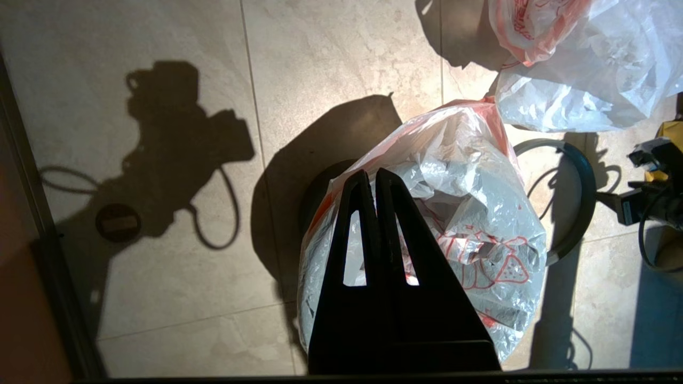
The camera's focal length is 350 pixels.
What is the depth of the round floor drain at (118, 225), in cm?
56.2
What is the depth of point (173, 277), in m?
0.56
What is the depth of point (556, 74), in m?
0.54
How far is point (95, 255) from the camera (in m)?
0.53
